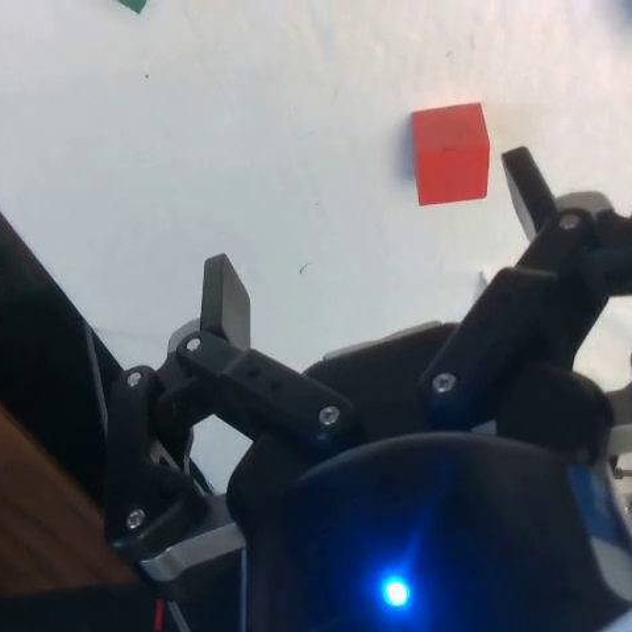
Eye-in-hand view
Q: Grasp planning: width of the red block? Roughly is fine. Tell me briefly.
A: Probably around 51 mm.
